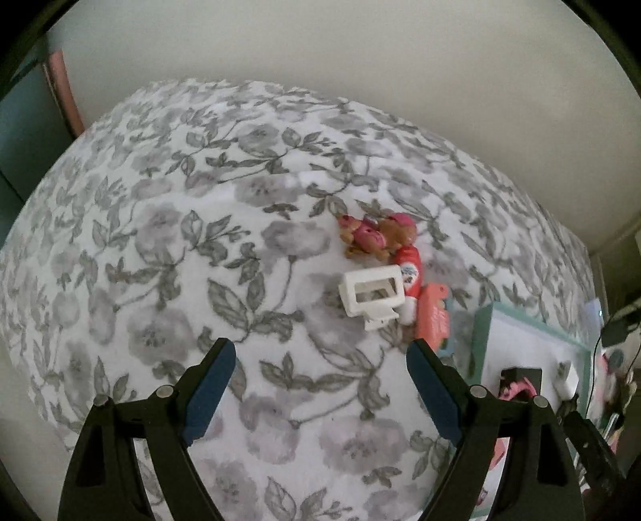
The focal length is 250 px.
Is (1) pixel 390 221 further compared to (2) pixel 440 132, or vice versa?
(2) pixel 440 132

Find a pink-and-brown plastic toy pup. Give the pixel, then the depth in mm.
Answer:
(377, 237), 225 mm

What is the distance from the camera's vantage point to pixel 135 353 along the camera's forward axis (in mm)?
175

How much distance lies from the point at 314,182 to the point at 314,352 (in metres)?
0.184

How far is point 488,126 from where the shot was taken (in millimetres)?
324

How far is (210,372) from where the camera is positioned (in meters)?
0.083

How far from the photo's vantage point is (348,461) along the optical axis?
0.538 feet

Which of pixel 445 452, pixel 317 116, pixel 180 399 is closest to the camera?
pixel 180 399

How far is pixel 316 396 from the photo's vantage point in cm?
18.6

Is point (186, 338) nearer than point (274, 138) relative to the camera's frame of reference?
Yes

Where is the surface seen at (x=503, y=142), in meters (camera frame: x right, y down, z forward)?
(0.363, -0.262, 0.332)

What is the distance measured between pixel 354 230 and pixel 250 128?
238 mm

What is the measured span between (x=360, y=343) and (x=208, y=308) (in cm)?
13.8

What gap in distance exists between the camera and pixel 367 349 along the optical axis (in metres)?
0.207

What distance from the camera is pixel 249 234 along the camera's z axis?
23.7cm

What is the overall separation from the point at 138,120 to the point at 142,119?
0.040 feet

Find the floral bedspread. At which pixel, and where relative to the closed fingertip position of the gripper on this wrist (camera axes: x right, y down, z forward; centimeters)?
[168, 241], offset (-15.9, -7.1, 9.3)

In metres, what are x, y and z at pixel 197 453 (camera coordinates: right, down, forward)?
(-0.104, 0.151, 0.150)

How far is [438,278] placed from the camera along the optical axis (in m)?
0.243
